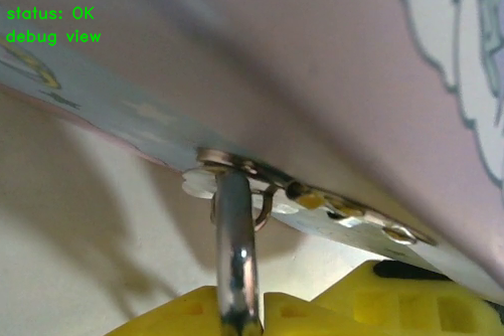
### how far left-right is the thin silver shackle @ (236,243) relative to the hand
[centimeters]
Left 0.2 cm.

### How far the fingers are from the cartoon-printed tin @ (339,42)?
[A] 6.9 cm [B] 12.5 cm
[A]

